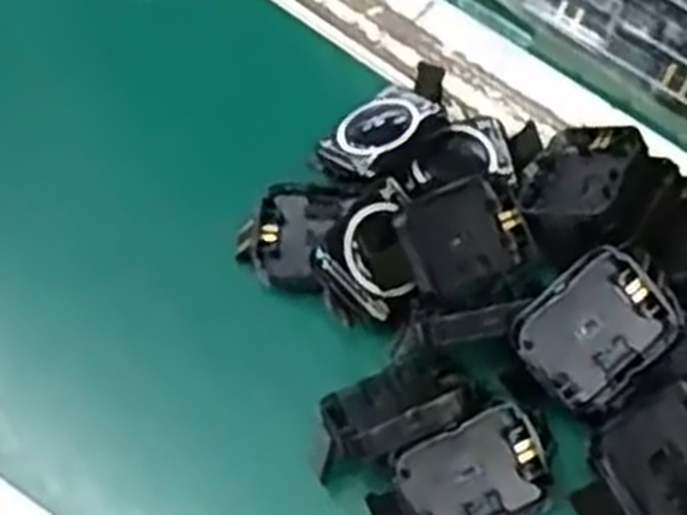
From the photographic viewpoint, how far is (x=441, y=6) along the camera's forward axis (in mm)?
391

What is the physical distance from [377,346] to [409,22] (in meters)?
0.128

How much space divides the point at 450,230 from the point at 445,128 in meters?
0.045

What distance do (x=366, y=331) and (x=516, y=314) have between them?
0.175ft

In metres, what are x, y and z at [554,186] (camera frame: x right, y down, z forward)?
(0.068, -0.023, 0.342)

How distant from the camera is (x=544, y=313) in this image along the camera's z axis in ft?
0.974

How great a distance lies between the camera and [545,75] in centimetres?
37.5

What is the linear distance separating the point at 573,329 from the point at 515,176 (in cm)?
6.7

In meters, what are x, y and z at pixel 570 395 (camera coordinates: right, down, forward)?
(0.064, 0.038, 0.299)

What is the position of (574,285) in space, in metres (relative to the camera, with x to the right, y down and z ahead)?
(0.065, 0.008, 0.298)

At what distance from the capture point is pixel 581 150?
0.345 m

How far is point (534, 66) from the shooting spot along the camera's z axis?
14.82 inches

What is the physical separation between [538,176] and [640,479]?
105 mm

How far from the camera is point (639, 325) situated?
0.992 ft

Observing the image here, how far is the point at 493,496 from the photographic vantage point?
0.300 metres

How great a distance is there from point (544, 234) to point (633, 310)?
4.0 cm

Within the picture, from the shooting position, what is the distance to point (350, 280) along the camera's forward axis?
0.320 m

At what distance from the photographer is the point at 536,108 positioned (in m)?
0.368
